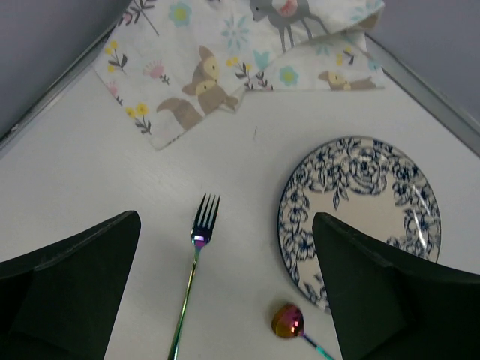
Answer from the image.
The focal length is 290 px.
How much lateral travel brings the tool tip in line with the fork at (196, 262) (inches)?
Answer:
1.6 inches left.
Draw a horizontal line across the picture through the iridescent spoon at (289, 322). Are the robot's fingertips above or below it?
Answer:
Above.
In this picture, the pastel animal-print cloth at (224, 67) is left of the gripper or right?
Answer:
Left.
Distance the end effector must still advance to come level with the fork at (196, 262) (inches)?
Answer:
2.3 inches.
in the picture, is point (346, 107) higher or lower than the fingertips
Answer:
Higher.
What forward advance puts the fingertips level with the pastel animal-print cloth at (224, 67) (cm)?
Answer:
25.5 centimeters.
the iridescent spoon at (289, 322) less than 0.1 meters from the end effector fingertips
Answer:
No.
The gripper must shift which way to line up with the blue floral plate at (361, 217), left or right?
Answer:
Right.
